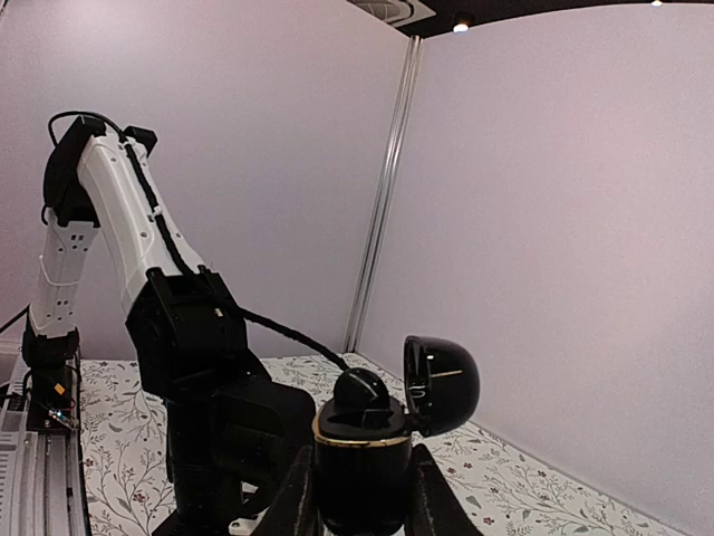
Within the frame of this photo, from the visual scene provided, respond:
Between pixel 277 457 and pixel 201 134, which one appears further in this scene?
pixel 201 134

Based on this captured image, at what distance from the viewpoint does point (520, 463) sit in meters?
0.588

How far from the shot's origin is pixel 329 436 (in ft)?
0.259

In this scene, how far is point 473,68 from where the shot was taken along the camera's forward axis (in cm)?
83.3

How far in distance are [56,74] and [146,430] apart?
0.659m

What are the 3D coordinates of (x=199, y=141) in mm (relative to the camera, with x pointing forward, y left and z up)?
(718, 333, 260)

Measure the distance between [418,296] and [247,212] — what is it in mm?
456

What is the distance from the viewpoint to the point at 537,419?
0.648 meters

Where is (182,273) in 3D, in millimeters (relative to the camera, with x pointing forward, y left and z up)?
(259, 129, -5)

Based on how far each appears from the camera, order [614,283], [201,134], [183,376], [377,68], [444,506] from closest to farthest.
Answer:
[444,506] < [183,376] < [614,283] < [201,134] < [377,68]

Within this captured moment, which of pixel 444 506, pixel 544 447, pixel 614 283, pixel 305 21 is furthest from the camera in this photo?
pixel 305 21

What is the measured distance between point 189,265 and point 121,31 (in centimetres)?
63.5

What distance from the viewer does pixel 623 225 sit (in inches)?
22.18

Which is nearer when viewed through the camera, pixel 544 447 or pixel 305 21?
pixel 544 447

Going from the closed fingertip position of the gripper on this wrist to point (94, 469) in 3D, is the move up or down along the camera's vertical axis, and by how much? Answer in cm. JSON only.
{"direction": "down", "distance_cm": 20.6}

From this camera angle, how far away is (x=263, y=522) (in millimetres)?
60

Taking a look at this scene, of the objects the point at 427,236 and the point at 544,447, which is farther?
the point at 427,236

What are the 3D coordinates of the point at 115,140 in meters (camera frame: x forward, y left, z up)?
(0.297, 0.231, 0.120)

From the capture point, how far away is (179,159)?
2.301ft

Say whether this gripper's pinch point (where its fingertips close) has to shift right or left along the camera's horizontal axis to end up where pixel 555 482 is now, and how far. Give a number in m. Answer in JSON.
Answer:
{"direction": "right", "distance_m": 0.343}

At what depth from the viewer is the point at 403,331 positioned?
0.959 metres

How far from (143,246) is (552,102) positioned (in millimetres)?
776

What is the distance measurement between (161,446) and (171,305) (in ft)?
1.173

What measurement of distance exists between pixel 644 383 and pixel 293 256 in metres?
0.807

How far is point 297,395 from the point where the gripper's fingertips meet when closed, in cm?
14.6

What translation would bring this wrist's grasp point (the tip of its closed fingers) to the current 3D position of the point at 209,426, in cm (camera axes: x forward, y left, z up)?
(14.0, 10.4, -5.8)

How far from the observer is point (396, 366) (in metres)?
0.958
